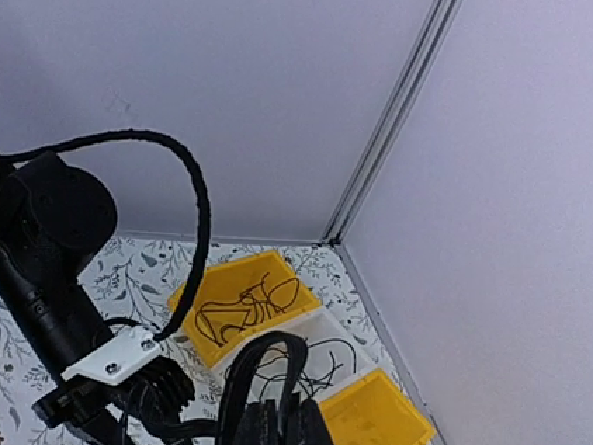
Of the two, the spot at (3,277) and the spot at (492,216), which is closest to the camera?
the spot at (3,277)
Compute the norm of the vector from the spot at (260,410) to the spot at (137,86). I need it in cm.
approximately 64.5cm
How far back from the lens is the spot at (484,44) (cm)?
approximately 63.3cm
Out of the spot at (167,87) and the spot at (260,410), which is closer in?
the spot at (260,410)
How far is the spot at (137,86) from me, looking through this camera (cm)?
approximately 64.8cm
What is the true 3D distance from the spot at (167,87) to the spot at (3,277) (cm)?
approximately 44.9cm
